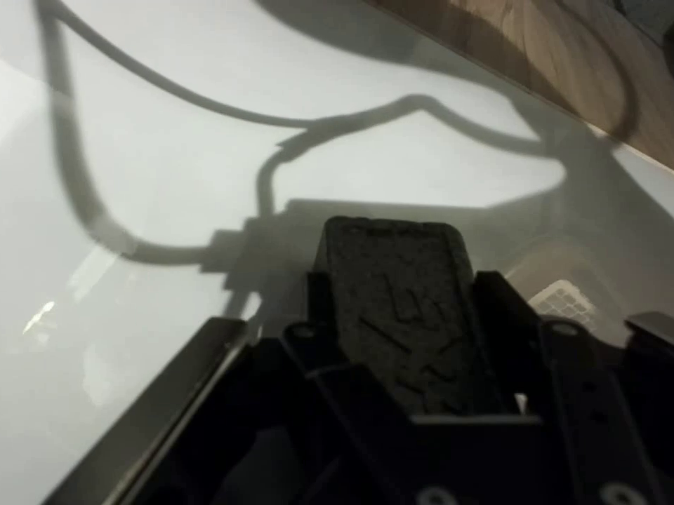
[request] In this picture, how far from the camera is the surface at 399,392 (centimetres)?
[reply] 14 centimetres
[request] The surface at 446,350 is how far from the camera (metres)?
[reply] 0.15 metres
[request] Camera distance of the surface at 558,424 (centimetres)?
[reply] 9 centimetres
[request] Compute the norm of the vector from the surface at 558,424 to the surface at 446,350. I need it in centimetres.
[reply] 6 centimetres
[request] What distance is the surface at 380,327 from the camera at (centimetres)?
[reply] 15 centimetres
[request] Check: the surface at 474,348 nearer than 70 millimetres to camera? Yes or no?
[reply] no
